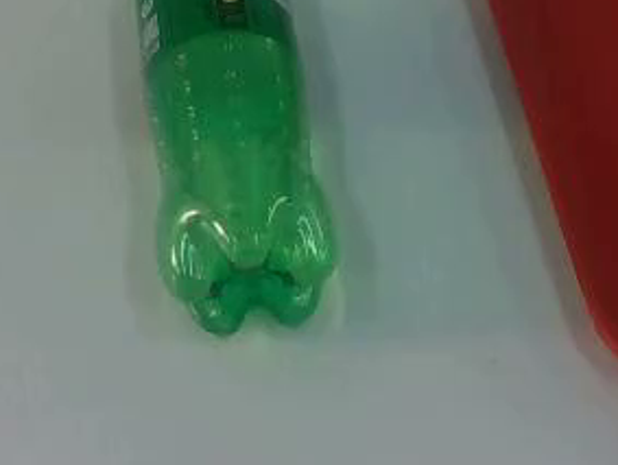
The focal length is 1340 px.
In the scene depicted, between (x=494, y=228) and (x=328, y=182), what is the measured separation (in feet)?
0.21

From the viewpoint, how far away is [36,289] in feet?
1.56

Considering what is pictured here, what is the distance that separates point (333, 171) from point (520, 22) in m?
0.11

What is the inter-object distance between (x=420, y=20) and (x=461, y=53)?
1.00 inches

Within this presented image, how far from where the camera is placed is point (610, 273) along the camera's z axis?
0.47 m

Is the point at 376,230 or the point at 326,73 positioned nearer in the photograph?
the point at 376,230

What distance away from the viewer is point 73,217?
495 millimetres

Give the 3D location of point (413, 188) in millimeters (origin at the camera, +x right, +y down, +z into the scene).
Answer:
(39, -16, 503)

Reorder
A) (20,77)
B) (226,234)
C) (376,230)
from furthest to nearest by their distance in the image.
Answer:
(20,77)
(376,230)
(226,234)

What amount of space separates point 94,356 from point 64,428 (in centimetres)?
2.9

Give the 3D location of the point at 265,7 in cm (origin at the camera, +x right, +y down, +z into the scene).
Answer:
(-1.6, -8.3, 49.2)

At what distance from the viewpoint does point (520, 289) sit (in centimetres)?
47.4

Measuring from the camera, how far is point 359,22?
0.56m

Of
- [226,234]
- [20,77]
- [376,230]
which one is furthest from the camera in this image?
[20,77]

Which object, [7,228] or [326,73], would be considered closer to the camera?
[7,228]

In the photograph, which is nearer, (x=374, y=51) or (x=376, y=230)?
(x=376, y=230)

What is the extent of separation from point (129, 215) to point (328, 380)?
103 mm

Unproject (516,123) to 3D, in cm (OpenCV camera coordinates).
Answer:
(8.0, -4.2, 52.4)

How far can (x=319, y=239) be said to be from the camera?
45.6 centimetres

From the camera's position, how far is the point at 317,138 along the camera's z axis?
51.9cm

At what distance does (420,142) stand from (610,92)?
7.9cm

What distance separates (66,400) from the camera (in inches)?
17.58

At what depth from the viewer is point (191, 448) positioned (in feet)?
1.43
